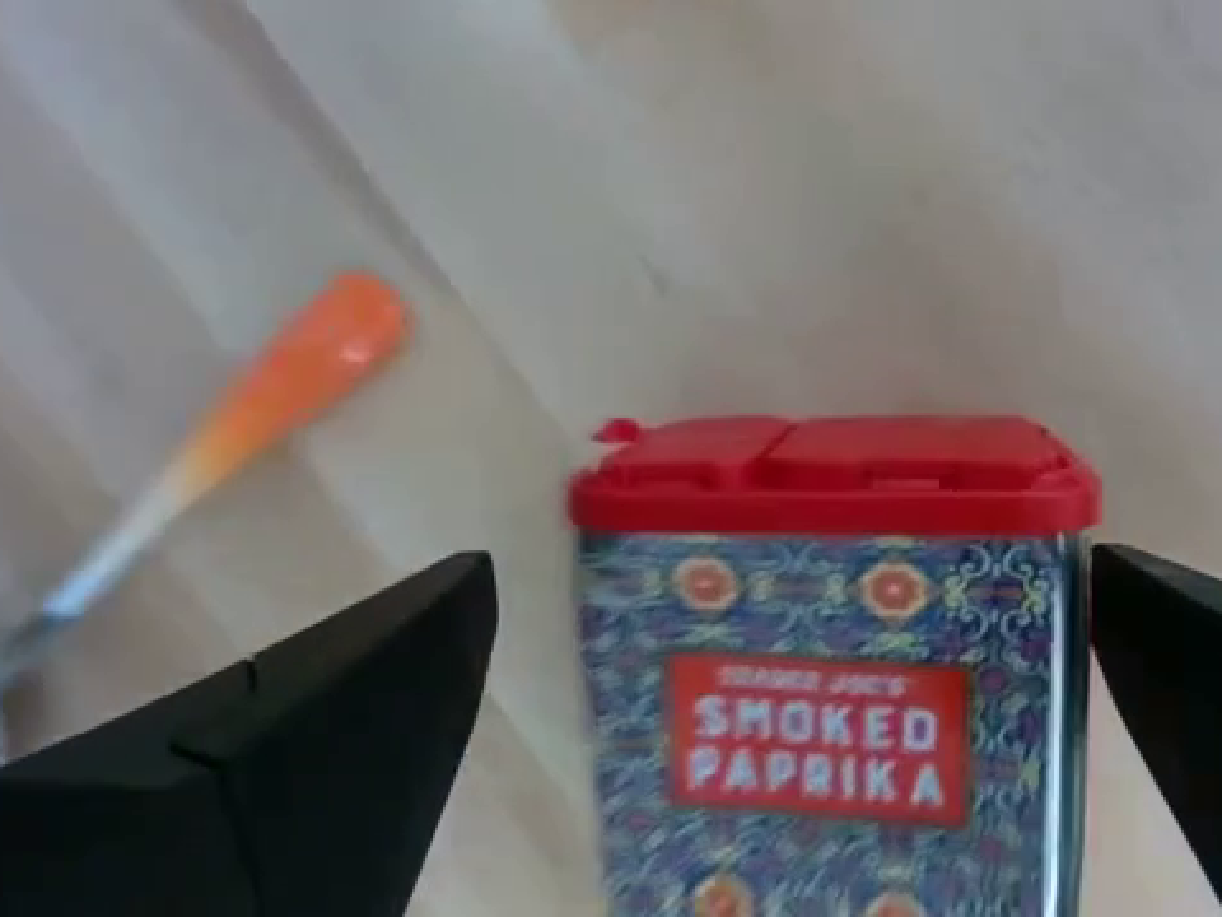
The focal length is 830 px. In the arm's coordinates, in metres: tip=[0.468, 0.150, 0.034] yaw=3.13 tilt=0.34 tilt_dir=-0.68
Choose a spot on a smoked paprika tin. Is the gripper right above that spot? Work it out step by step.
Smoked paprika tin: pixel (833, 561)
Where the gripper would land: (810, 594)
Error right in the picture ≈ 0.005 m
Error up in the picture ≈ 0.009 m
Picture right, in the arm's axes = (cos(yaw), sin(yaw)) = (cos(3.13), sin(3.13)) = (-1.000, 0.012)
Picture up, in the arm's axes = (-sin(yaw), cos(yaw)) = (-0.012, -1.000)
Move = error right · picture right + error up · picture up = 0.005 · (-1.000, 0.012) + 0.009 · (-0.012, -1.000) = (-0.005, -0.009) m
New position = tip + move = (0.468, 0.150) + (-0.005, -0.009) = (0.463, 0.141) m
Distance to move = √((-0.005)² + (-0.009)²) = 0.010 m
Lined up (within 0.02 m)? 0.010 < 0.02, so yes
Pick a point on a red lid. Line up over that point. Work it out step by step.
Red lid: pixel (851, 475)
Where the gripper would land: (810, 594)
Error right in the picture ≈ 0.006 m
Error up in the picture ≈ 0.018 m
Picture right, in the arm's axes = (cos(yaw), sin(yaw)) = (cos(3.13), sin(3.13)) = (-1.000, 0.012)
Picture up, in the arm's axes = (-sin(yaw), cos(yaw)) = (-0.012, -1.000)
Move = error right · picture right + error up · picture up = 0.006 · (-1.000, 0.012) + 0.018 · (-0.012, -1.000) = (-0.006, -0.018) m
New position = tip + move = (0.468, 0.150) + (-0.006, -0.018) = (0.462, 0.132) m
Distance to move = √((-0.006)² + (-0.018)²) = 0.019 m
Lined up before moving (within 0.02 m)? 0.019 < 0.02, so yes
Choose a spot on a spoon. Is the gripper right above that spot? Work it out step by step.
Spoon: pixel (342, 334)
Where the gripper would land: (810, 594)
Error right in the picture ≈ -0.090 m
Error up in the picture ≈ 0.033 m
Picture right, in the arm's axes = (cos(yaw), sin(yaw)) = (cos(3.13), sin(3.13)) = (-1.000, 0.012)
Picture up, in the arm's axes = (-sin(yaw), cos(yaw)) = (-0.012, -1.000)
Move = error right · picture right + error up · picture up = -0.090 · (-1.000, 0.012) + 0.033 · (-0.012, -1.000) = (0.090, -0.034) m
New position = tip + move = (0.468, 0.150) + (0.090, -0.034) = (0.558, 0.116) m
Distance to move = √(0.090² + (-0.034)²) = 0.096 m
Lined up (within 0.02 m)? 0.096 ≥ 0.02, so no
